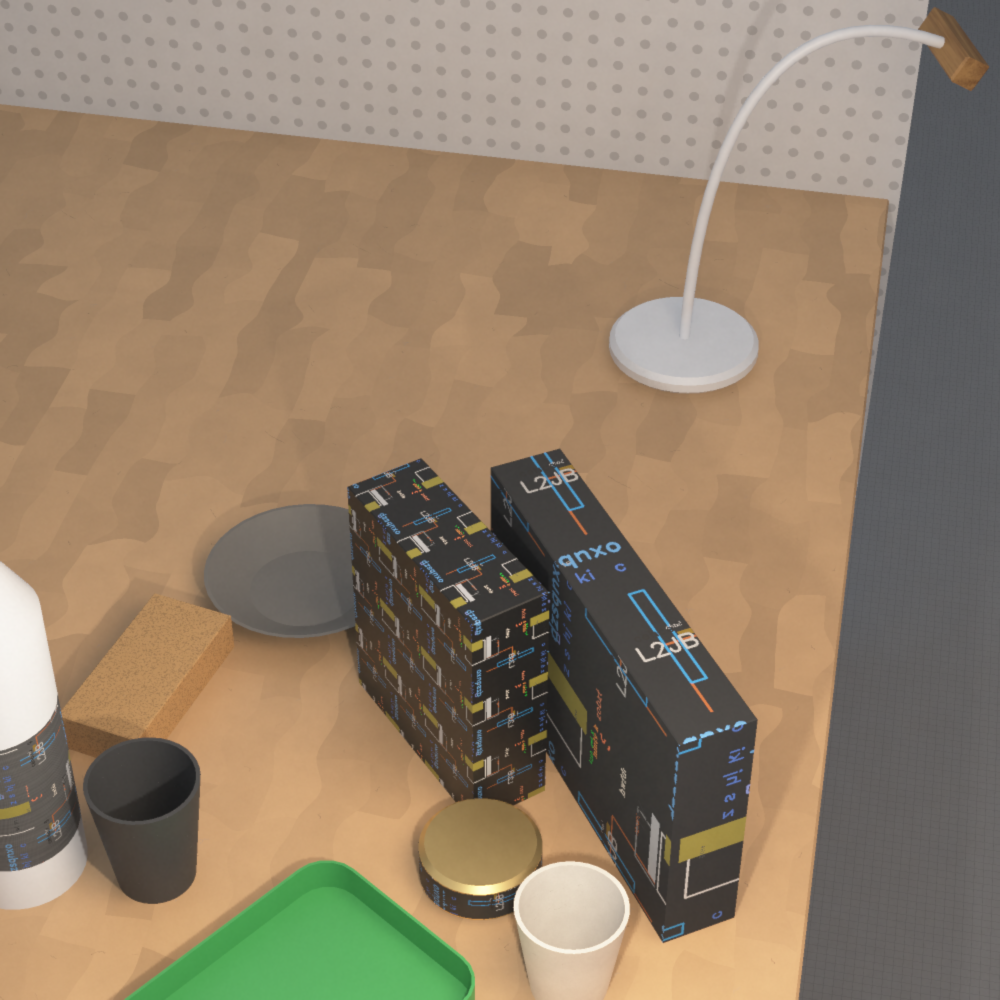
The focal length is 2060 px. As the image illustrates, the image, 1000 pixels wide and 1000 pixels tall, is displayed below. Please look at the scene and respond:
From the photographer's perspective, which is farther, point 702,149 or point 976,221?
point 976,221

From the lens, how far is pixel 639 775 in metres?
1.339

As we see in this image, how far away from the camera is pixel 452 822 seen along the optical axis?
55.87 inches

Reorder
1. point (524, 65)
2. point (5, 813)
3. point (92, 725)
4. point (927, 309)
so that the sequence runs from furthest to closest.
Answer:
point (927, 309) > point (524, 65) > point (92, 725) > point (5, 813)

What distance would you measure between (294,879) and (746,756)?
0.325 m

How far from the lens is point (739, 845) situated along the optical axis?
135.0 centimetres

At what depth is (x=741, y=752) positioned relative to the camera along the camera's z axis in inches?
50.74

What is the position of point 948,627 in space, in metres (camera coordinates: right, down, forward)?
(0.556, 0.158, 2.556)

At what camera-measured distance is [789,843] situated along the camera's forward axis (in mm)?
1450

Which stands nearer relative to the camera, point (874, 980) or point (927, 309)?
point (874, 980)

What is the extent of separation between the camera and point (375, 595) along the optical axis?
4.829 feet

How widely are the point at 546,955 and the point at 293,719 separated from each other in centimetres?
33.4

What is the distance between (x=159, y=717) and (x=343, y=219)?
0.723m

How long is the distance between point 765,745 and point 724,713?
255 mm

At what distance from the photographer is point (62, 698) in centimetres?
155.8

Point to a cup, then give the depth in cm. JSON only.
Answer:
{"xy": [570, 922], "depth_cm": 136.0}

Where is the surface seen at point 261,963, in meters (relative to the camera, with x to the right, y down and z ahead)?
(-0.158, 0.307, 1.367)

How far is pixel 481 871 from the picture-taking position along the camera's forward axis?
138.6 cm
